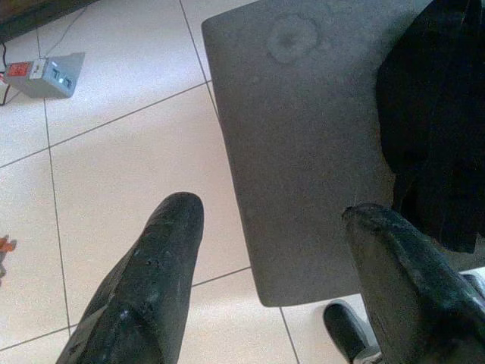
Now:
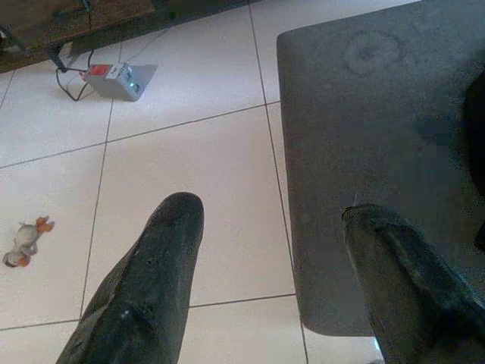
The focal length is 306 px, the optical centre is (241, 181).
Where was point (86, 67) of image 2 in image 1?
[2, 68]
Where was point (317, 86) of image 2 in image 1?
[246, 80]
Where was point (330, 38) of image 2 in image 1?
[251, 25]
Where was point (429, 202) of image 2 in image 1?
[354, 183]
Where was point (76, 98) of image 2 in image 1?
[1, 102]
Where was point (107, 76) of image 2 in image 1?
[30, 77]
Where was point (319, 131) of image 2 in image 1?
[253, 127]
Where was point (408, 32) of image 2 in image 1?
[323, 13]
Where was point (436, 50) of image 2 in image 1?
[349, 31]
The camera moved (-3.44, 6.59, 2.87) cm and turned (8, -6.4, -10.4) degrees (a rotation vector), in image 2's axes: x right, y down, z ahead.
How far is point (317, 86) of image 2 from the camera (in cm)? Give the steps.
In image 1: (246, 80)
Lens distortion: small
Without the rotation = (246, 80) rotated by (-8, 6.4, 10.4) degrees = (293, 130)
Parallax in y = 130 - 86 = 44 px
Pixels from centre = 130 - 181 = -51 px
Depth = (focal length × move down - pixels from centre × move ahead) / parallax = (306 × 6.59 - (-51) × 2.87) / 44 = (2016.54 - (-146.37)) / 44 = 2162.91 / 44 = 49.2 cm
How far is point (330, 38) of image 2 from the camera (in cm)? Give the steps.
In image 1: (251, 25)
Lens distortion: small
Without the rotation = (251, 25) rotated by (-8, 6.4, 10.4) degrees = (307, 81)
Parallax in y = 81 - 38 = 43 px
Pixels from centre = 81 - 181 = -100 px
Depth = (focal length × move down - pixels from centre × move ahead) / parallax = (306 × 6.59 - (-100) × 2.87) / 43 = (2016.54 - (-287)) / 43 = 2303.54 / 43 = 53.6 cm
